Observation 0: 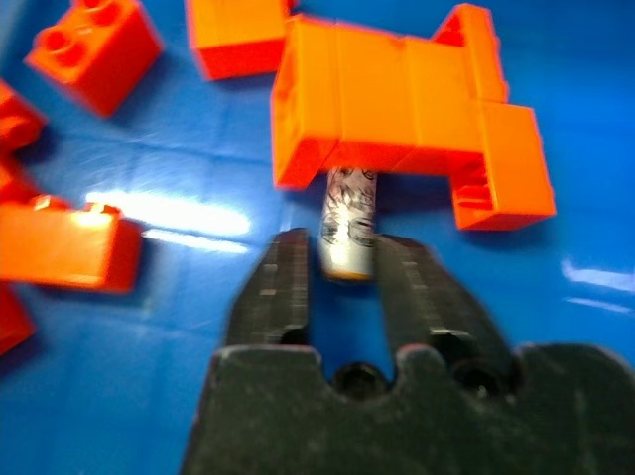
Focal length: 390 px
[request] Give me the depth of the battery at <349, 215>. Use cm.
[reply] 11.0
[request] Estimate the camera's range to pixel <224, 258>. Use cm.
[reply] 10.5
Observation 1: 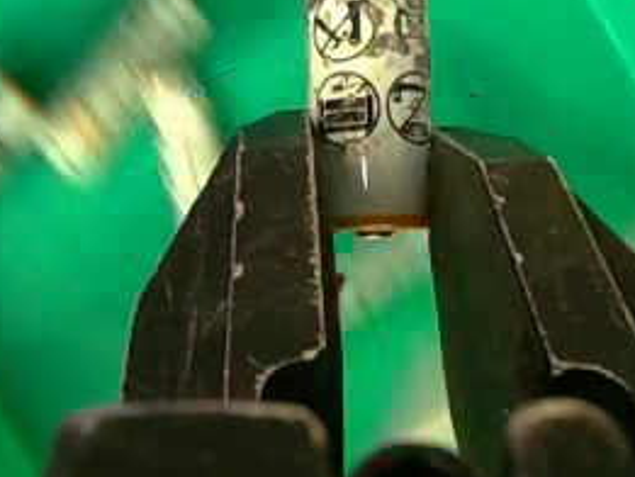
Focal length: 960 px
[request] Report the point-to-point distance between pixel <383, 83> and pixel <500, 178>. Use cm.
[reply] 2.2
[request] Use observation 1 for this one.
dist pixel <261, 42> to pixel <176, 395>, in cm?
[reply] 14.7
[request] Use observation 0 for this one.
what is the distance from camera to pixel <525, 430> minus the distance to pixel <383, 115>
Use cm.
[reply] -4.0
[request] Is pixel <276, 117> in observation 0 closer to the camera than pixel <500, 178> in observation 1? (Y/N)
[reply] N
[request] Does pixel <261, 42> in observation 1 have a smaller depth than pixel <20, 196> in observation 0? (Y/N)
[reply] N
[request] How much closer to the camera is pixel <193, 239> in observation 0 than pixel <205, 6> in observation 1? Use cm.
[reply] 8.7
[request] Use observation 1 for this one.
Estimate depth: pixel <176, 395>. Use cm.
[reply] 6.3
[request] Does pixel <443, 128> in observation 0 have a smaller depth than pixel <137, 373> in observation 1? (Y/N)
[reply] N
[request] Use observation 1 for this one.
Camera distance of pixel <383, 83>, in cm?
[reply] 9.8
